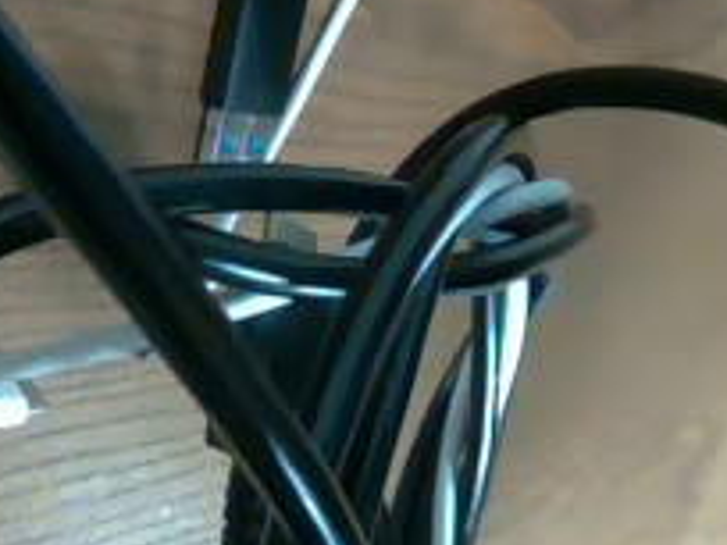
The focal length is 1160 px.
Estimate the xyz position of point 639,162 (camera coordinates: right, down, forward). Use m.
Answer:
(0.099, -0.039, 0.434)

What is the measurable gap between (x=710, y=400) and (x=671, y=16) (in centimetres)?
40.2

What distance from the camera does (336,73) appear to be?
0.240 metres

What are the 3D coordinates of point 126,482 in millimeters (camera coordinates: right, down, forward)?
(-47, 42, 224)

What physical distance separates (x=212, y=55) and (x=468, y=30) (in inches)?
3.83

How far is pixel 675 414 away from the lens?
670mm

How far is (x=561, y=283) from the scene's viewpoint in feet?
1.339

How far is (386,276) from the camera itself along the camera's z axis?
0.328 ft

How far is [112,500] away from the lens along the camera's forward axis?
22.3cm

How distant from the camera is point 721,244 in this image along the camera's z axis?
1.974 feet

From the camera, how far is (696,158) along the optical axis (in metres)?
0.502

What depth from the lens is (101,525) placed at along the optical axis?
22.2 centimetres

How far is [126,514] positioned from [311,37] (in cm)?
10.1

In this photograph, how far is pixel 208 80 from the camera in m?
0.204

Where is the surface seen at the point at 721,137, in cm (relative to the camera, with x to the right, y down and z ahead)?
(15.3, -5.7, 52.1)

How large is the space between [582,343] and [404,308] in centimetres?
36.6
